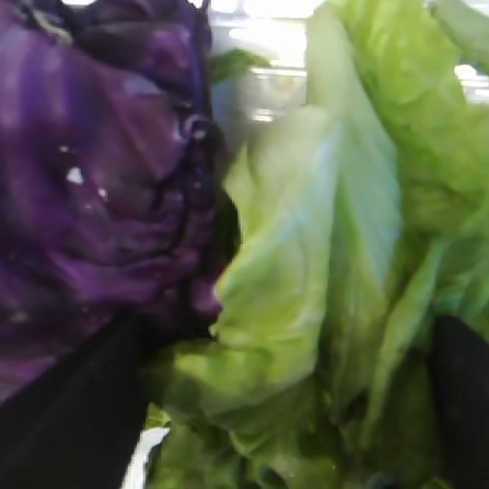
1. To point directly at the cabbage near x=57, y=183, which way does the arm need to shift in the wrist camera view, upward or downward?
up
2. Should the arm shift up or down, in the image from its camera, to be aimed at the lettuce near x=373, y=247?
up
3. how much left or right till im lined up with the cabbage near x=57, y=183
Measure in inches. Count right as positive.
-1.6
